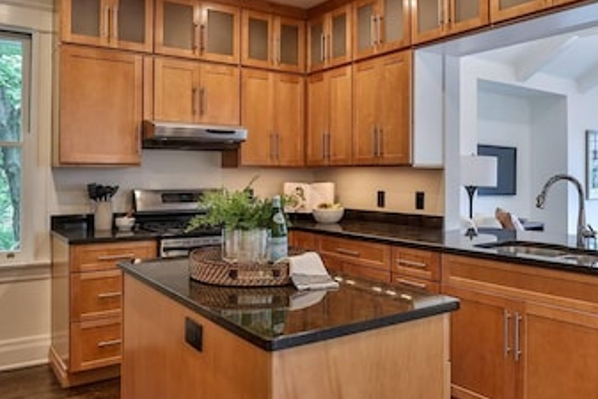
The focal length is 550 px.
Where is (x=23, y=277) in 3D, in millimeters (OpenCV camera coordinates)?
(-1877, 528, 3912)

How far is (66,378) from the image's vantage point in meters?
3.50

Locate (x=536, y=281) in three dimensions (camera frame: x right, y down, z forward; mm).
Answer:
(1103, 375, 2538)

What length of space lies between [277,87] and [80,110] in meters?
1.56

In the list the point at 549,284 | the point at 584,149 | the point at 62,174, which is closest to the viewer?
the point at 549,284

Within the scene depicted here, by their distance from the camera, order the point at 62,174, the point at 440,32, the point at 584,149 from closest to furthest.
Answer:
the point at 440,32, the point at 62,174, the point at 584,149

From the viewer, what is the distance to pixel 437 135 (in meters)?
3.88

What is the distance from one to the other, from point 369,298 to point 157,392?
2.92 feet

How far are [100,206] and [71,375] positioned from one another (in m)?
1.11

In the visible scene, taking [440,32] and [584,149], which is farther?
[584,149]

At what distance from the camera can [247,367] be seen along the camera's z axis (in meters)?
1.47

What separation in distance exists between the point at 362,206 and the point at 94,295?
7.10 ft

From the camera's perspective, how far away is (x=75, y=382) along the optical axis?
3.52m

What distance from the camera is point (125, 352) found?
2374 millimetres

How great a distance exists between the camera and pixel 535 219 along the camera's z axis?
7960 mm

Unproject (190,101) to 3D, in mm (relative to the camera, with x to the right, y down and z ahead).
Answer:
(-806, -737, 4168)

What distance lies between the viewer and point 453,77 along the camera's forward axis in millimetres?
3947

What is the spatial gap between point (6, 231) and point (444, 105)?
3180mm

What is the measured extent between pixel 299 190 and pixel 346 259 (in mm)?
1100

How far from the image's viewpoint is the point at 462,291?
2.92 m

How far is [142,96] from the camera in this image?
3.98 metres

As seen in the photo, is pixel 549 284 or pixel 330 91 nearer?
pixel 549 284

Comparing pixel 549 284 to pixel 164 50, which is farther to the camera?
pixel 164 50
